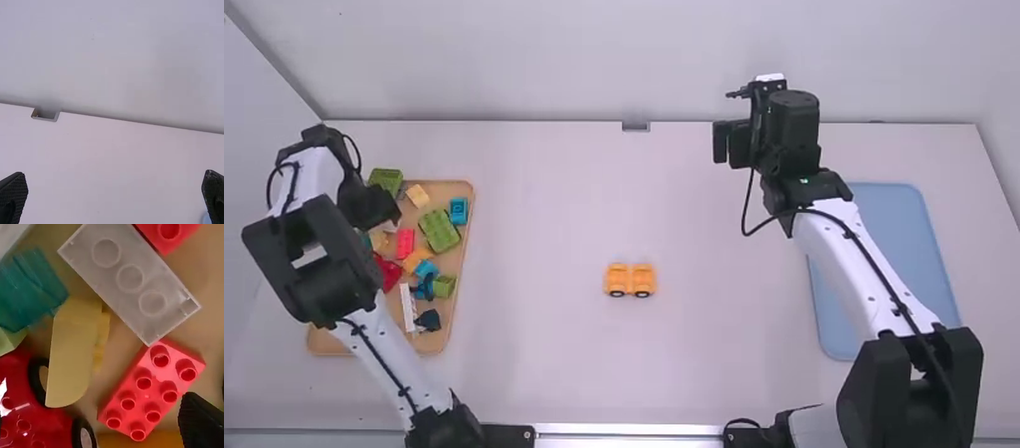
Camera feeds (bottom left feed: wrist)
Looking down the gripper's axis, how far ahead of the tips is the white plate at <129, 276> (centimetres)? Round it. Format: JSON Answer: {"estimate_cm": 4}
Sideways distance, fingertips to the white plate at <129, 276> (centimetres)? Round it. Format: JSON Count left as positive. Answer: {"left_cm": -2}
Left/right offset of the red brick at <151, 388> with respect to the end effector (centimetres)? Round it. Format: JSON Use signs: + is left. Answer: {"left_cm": -3}
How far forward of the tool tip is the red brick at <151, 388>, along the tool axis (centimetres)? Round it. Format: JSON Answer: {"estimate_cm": 4}
